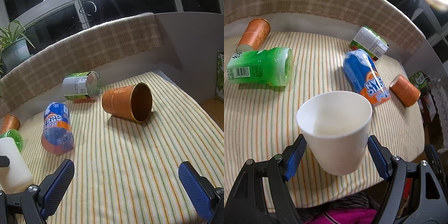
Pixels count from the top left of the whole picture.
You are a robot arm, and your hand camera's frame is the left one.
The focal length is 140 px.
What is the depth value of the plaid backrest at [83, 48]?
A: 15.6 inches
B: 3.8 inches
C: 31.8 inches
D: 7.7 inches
A

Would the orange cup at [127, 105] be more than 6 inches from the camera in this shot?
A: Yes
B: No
A

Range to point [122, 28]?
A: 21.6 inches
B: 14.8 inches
B

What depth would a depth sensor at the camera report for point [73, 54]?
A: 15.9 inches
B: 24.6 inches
A

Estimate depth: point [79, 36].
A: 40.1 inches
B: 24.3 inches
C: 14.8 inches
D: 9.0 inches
C

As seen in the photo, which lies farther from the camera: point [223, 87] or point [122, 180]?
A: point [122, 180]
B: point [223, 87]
B

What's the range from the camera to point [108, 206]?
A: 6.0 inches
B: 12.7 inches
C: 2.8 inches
A

